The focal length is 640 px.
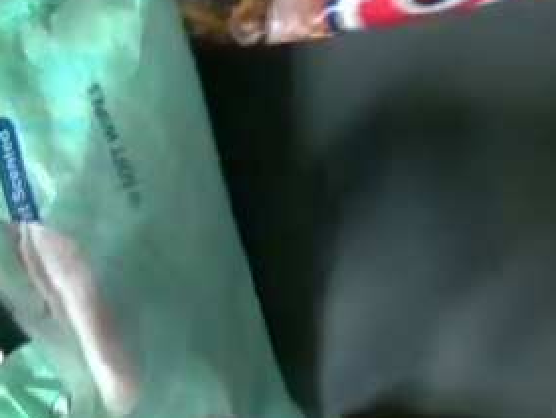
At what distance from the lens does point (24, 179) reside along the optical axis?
4.52 inches

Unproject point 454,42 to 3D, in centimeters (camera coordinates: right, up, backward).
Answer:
(3.8, 3.6, -13.9)

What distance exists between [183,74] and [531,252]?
0.283 ft

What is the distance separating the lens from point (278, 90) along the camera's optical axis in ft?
0.490

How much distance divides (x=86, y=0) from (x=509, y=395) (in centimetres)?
12.8

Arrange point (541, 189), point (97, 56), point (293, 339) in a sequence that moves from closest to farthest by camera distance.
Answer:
point (97, 56) < point (541, 189) < point (293, 339)

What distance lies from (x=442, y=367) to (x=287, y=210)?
53 millimetres

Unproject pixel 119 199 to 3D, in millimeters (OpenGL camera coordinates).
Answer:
(-30, 2, -120)

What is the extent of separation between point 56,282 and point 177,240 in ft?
0.080

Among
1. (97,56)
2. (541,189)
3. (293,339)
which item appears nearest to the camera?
(97,56)

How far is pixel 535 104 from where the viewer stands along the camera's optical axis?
0.455 ft

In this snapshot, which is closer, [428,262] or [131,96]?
[131,96]

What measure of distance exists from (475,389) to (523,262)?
3.4 cm

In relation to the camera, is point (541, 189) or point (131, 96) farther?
point (541, 189)

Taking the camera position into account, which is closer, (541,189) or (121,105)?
(121,105)

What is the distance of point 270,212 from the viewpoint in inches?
6.19

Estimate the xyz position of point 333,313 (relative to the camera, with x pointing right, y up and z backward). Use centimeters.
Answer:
(1.3, -2.6, -16.0)

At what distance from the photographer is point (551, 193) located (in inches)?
5.61

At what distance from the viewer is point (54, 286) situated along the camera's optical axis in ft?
0.386

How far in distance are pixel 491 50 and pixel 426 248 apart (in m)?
0.046

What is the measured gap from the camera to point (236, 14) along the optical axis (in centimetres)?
13.2

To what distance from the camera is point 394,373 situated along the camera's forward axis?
0.160 meters

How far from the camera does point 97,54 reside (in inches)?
4.47
